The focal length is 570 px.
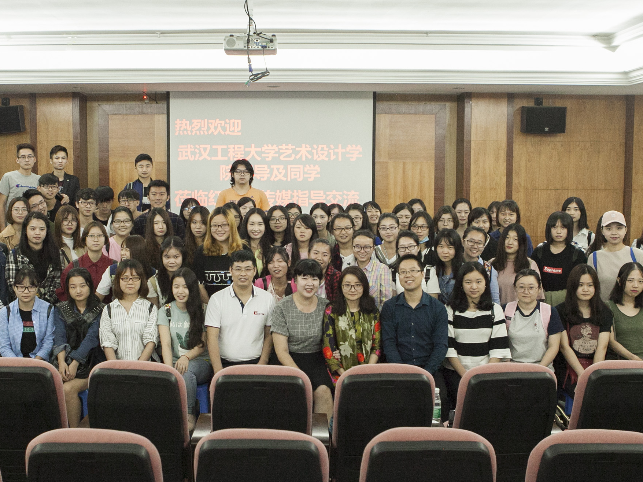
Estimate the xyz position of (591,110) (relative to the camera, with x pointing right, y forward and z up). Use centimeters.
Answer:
(342, 766, 167)

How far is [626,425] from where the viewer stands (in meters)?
2.55

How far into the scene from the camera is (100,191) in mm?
5353

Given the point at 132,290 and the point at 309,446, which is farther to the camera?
the point at 132,290

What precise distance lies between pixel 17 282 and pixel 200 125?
417 centimetres

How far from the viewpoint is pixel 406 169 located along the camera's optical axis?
7.55 metres

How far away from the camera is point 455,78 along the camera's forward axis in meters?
6.65

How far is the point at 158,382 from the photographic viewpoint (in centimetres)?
225

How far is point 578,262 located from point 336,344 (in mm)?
2123

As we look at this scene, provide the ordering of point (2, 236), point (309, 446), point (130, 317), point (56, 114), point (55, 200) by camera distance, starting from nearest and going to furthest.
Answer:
point (309, 446) < point (130, 317) < point (2, 236) < point (55, 200) < point (56, 114)

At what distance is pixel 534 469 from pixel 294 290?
2.25 meters

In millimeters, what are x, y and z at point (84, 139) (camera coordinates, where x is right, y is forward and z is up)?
(-3013, 6993, 1293)

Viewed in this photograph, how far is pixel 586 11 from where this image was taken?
5784 mm

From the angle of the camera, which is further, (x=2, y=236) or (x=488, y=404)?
(x=2, y=236)

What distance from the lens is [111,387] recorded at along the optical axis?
2277mm

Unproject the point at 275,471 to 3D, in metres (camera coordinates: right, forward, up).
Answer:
(-0.13, 1.62, -0.65)

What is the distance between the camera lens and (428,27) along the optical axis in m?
6.22

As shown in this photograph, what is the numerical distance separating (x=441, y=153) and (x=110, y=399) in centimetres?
611

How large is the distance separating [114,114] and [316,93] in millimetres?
2616

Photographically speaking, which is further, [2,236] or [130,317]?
[2,236]

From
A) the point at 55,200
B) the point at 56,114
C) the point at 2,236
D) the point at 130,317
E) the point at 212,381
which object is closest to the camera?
the point at 212,381

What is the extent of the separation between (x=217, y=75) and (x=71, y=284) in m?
3.60

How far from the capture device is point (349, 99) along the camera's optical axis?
7.30 m
